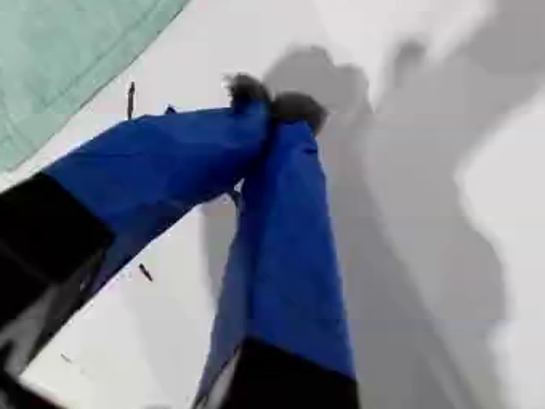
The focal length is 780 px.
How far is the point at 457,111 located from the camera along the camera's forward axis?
0.166 metres

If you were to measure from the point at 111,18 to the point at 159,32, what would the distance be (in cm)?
1.7

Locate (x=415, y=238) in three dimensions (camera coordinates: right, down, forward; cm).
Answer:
(3.2, 0.7, 17.6)

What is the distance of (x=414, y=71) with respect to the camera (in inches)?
6.69

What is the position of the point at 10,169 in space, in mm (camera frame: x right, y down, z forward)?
(-82, -11, 243)

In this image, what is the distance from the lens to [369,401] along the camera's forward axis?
188 millimetres

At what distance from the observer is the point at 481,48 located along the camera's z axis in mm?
161

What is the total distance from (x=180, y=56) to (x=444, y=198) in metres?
0.078

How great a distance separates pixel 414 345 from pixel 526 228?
3.8 cm

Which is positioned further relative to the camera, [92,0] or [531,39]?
[92,0]

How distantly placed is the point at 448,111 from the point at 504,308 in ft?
0.142

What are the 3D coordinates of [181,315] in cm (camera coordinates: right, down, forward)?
(-2.5, 3.0, 21.6)

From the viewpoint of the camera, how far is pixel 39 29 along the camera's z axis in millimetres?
227

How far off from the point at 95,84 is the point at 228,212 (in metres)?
0.055

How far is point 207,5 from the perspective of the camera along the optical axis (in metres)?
0.196

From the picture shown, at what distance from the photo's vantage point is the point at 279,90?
0.619 feet

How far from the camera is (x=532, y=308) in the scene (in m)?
0.165

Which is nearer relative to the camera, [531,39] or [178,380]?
[531,39]

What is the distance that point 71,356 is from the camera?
0.240 m

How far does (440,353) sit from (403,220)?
0.030 m
